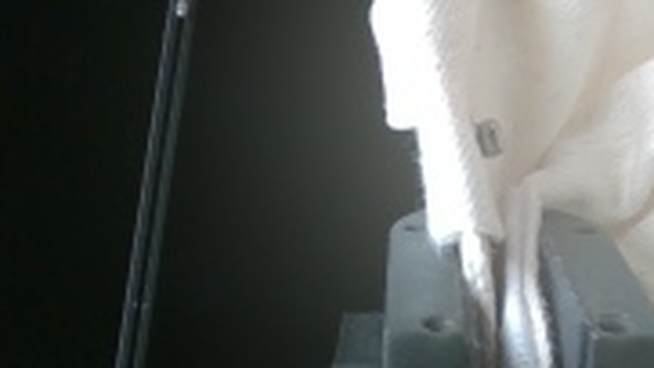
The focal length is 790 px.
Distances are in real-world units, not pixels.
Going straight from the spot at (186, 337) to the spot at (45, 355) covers 191 mm.
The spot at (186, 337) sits 1184 mm from the camera.
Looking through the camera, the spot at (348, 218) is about 1245 mm away.
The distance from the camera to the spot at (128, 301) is 1162 mm.
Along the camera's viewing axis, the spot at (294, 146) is 1226 mm out.
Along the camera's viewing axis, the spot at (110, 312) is 1164 mm out.
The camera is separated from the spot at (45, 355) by 1148 mm.
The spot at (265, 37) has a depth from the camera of 1220 mm.
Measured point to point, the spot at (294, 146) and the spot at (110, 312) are 361 mm apart.
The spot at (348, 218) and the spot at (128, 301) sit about 348 mm from each other.
